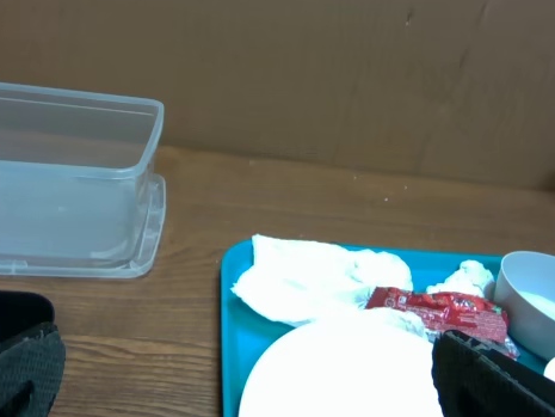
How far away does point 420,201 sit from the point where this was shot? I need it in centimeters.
Around 58.0 cm.
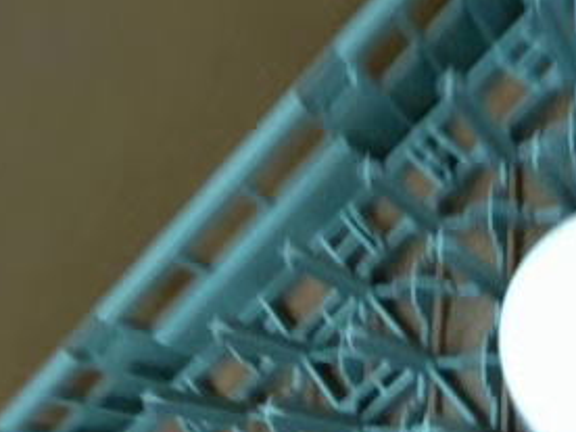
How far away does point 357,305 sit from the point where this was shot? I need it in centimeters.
Around 37.6 cm.
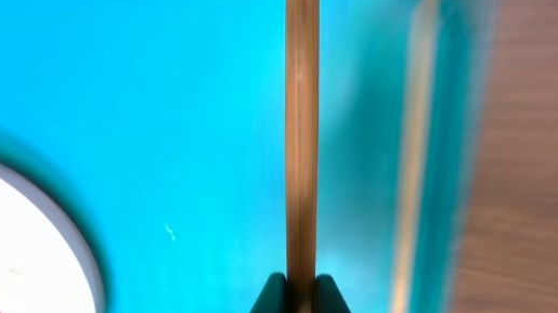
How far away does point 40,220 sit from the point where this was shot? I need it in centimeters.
Around 25.1 cm.
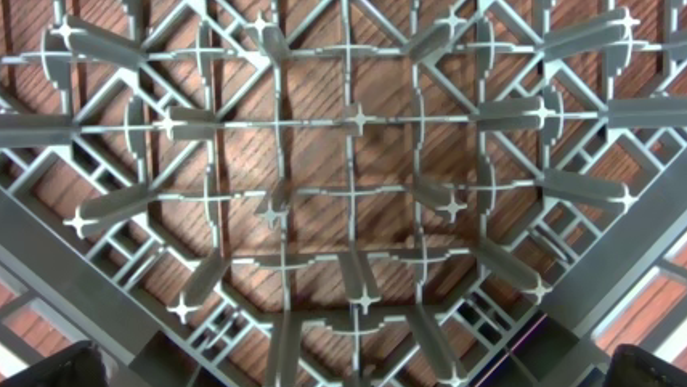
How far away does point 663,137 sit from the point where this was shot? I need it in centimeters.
Around 29.0 cm.
